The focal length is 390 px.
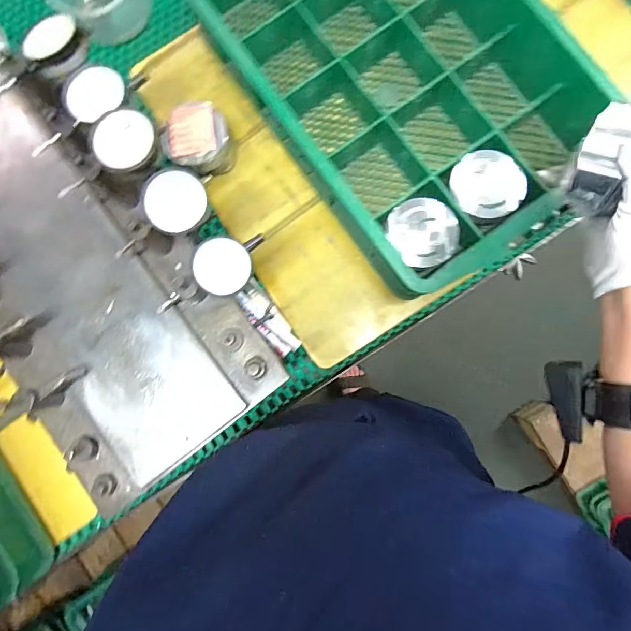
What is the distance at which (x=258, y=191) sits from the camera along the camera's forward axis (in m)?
0.543

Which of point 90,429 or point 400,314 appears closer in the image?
point 90,429

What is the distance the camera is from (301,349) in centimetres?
52.4

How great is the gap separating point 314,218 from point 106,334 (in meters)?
0.296

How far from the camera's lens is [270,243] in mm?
533

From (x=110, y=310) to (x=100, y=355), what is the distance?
0.044m

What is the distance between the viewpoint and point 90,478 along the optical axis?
0.377 metres

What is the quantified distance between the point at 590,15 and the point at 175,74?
586 mm

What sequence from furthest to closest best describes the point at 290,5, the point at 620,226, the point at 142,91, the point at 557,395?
the point at 142,91 → the point at 290,5 → the point at 557,395 → the point at 620,226

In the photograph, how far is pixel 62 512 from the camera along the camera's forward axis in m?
0.517

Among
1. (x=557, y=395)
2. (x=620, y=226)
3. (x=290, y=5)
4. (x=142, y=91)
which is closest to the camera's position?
(x=620, y=226)

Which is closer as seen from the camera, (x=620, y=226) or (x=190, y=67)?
(x=620, y=226)

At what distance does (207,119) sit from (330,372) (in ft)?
1.166

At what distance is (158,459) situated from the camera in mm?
373

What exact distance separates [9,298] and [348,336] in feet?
1.230

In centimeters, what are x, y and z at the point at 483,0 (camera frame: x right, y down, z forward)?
(21.3, -40.0, 49.6)

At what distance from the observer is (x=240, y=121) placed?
55.3 centimetres

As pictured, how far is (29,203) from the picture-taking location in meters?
0.401

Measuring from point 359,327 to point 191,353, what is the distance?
227mm

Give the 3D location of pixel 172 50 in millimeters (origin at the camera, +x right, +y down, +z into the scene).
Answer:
(-206, -381, 562)

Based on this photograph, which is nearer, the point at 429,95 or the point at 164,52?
the point at 429,95

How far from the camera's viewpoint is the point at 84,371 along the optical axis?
368 mm

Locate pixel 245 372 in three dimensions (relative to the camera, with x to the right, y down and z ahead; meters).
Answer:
(-0.067, 0.055, 0.378)
